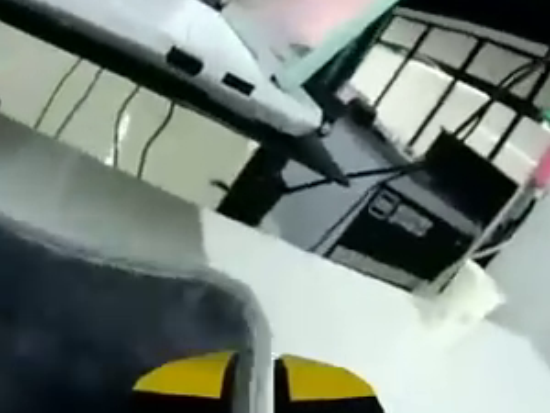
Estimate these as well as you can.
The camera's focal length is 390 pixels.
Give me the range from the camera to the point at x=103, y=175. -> 27.1 cm
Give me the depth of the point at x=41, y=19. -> 11.9 cm
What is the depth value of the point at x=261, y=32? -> 23.6 cm
